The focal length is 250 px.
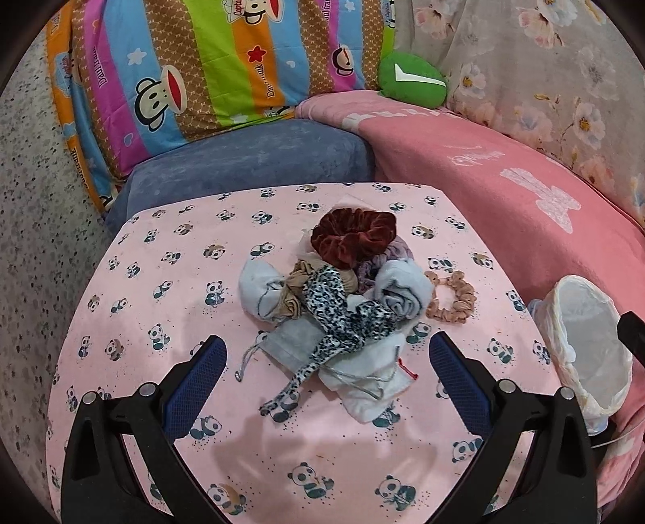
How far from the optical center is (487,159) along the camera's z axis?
1.603 ft

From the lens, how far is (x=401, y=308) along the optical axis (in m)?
0.192

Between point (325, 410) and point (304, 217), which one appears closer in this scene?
point (325, 410)

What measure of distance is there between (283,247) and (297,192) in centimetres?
14.6

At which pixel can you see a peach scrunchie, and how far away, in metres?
(453, 298), 0.264 metres

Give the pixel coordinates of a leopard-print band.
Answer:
(342, 318)

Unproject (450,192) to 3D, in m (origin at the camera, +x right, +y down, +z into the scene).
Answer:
(0.273, -0.161, 0.489)

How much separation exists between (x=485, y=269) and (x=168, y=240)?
48.3cm

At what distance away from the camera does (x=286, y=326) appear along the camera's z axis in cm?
21.8

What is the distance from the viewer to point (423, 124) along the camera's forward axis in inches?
25.81

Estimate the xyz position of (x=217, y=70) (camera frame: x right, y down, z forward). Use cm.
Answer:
(-36.0, -63.1, 56.5)

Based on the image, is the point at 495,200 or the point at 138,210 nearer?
the point at 495,200

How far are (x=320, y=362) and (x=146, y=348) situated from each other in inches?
8.05

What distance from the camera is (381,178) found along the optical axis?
2.400 feet

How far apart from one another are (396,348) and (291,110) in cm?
100.8

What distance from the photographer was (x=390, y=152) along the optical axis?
0.612 meters

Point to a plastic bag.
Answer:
[584,346]

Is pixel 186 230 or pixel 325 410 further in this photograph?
pixel 186 230

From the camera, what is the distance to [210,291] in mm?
271

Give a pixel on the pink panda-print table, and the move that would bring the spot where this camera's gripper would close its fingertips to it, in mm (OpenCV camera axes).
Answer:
(161, 250), offset (-263, -57, 198)

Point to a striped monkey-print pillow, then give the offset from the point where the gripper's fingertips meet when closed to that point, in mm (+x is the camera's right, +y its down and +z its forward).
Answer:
(193, 72), offset (-429, -646, 395)

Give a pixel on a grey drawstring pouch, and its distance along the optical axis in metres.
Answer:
(294, 338), 0.198 metres

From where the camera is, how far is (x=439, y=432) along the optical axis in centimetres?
16.4
